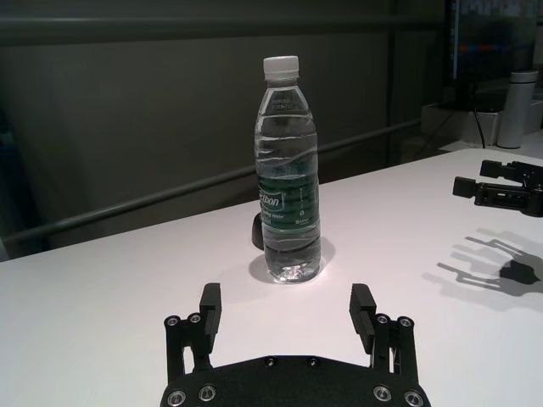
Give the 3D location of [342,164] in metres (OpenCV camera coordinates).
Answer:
(0.296, -0.158, 1.345)

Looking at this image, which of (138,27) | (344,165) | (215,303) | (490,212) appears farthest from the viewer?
(344,165)

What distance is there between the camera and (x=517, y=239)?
16.06 inches

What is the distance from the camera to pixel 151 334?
0.31 metres

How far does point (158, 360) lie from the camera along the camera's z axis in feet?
0.91

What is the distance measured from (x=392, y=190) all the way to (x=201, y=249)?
34.6 centimetres

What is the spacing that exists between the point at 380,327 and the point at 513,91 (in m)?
1.09

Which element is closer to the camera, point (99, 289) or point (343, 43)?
point (99, 289)

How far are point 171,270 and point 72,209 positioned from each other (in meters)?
0.61

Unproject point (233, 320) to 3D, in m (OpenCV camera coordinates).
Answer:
(-0.034, 0.112, 0.316)

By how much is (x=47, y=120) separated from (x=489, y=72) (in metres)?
1.27

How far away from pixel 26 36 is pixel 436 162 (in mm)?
790

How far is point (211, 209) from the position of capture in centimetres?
109.0

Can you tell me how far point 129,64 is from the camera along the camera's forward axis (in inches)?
32.58

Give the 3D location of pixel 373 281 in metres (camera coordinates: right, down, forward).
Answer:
(0.112, 0.083, 0.354)

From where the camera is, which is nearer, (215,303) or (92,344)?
(215,303)

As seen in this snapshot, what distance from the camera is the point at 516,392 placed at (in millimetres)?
230

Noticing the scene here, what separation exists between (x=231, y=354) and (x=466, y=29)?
1065 mm

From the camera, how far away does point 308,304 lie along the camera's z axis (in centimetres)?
32.8

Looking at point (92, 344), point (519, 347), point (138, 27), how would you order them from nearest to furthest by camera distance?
1. point (519, 347)
2. point (92, 344)
3. point (138, 27)

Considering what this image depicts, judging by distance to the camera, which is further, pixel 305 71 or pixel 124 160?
pixel 305 71

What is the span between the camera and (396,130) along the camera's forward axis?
1.25 metres

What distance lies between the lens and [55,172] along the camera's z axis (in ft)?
2.70
